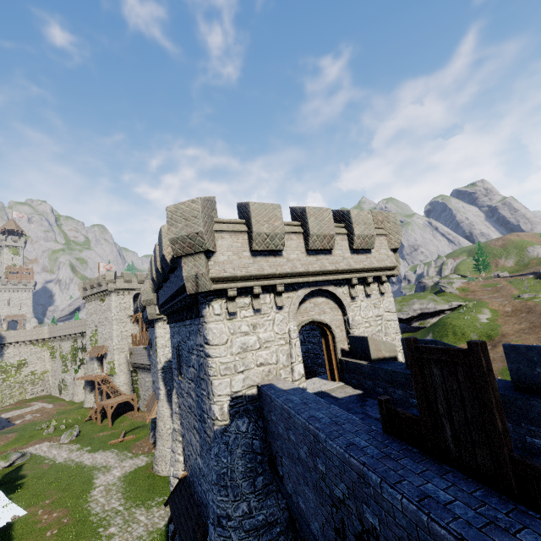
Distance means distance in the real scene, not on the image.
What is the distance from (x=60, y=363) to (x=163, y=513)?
2350 inches

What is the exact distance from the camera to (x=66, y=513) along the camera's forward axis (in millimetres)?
20781

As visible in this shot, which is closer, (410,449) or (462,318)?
(410,449)

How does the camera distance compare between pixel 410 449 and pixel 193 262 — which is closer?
pixel 410 449

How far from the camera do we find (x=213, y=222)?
31.9 feet

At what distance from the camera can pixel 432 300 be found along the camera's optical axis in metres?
53.6

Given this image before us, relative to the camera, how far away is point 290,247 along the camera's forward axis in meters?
11.1

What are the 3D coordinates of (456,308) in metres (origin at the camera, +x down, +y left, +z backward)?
(7.18, -35.57, -51.62)

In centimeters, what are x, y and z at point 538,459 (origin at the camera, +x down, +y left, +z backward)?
(357, -505, -511)

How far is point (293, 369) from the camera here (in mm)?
10398

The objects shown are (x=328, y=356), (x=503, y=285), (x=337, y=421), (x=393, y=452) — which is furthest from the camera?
(x=503, y=285)

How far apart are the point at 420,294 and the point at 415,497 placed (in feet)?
207

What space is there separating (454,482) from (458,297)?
213ft

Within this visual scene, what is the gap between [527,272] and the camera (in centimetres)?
6128

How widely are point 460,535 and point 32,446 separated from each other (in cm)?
5072

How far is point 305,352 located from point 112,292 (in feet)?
137

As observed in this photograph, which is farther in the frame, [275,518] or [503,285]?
[503,285]

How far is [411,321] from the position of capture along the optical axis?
55062mm

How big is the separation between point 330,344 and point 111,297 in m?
46.3

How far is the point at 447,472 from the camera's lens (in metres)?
3.57

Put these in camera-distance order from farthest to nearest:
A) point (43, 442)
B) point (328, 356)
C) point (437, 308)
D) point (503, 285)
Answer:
point (503, 285) → point (437, 308) → point (43, 442) → point (328, 356)

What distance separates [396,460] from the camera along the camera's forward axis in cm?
399

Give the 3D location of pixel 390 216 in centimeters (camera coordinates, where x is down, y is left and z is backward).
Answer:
(-278, -623, -1398)
